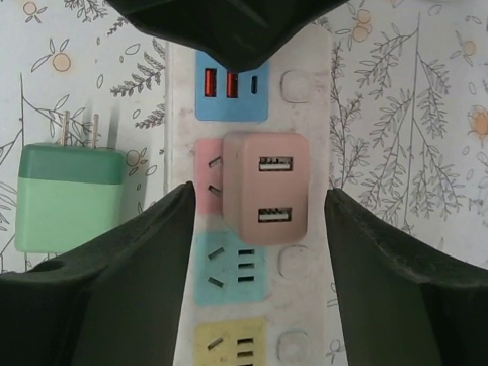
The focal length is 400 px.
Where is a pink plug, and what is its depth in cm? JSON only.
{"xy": [264, 188], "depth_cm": 13.9}
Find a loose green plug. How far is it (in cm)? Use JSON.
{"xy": [71, 197], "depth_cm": 16.7}
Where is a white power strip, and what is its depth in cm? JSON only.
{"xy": [298, 96], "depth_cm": 18.9}
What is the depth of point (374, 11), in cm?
23.4
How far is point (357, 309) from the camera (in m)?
0.10
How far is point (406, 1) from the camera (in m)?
0.24
